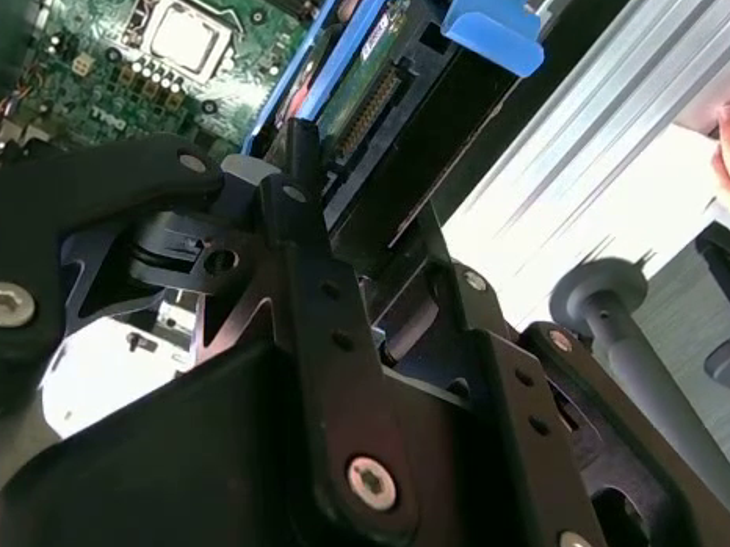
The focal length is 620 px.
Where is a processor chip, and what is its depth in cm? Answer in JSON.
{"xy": [185, 38], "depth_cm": 41.6}
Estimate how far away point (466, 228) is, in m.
0.511
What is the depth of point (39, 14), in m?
0.425
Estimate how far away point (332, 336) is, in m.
0.084
